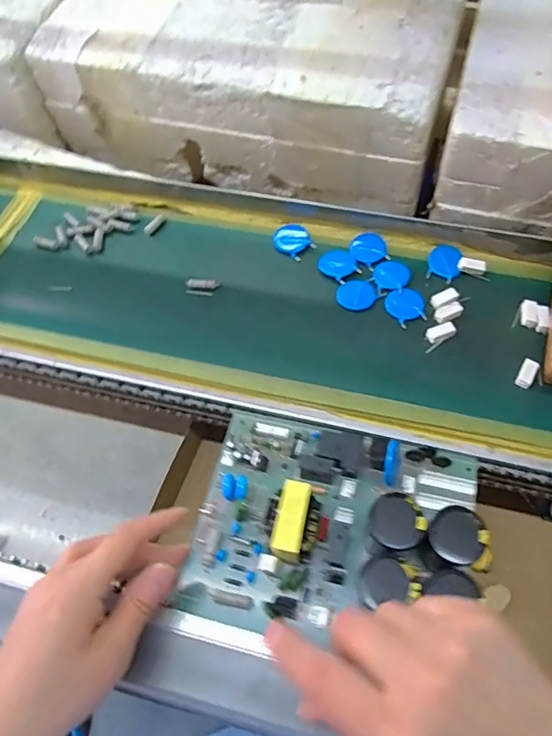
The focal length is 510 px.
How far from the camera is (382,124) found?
0.491 meters

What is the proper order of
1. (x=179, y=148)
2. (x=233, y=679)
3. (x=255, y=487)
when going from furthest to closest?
(x=179, y=148) → (x=255, y=487) → (x=233, y=679)

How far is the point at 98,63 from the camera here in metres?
0.543

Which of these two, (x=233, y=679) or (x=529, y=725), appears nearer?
(x=529, y=725)

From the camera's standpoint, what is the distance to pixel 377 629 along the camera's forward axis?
9.07 inches

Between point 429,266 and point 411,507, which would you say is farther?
point 429,266

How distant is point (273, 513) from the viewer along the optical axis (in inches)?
12.84

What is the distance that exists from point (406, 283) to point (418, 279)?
12 millimetres

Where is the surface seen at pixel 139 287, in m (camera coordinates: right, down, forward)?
(-0.124, -0.075, 0.476)

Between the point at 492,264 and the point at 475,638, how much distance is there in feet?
1.098

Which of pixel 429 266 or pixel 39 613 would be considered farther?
pixel 429 266

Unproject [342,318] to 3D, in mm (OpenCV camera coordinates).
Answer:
(59, -44, 443)

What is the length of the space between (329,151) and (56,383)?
0.356 metres

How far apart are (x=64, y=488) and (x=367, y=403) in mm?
302

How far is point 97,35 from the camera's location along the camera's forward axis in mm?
570

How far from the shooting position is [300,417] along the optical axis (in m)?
0.398

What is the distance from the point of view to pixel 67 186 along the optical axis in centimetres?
54.3

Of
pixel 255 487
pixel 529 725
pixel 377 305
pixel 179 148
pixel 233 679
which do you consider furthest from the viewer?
pixel 179 148

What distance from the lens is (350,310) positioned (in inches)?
17.41

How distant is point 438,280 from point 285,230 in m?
0.153

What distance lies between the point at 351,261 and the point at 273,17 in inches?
12.30

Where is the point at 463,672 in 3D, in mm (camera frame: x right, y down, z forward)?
(74, 119, 201)

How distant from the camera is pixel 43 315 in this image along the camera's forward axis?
0.479 meters
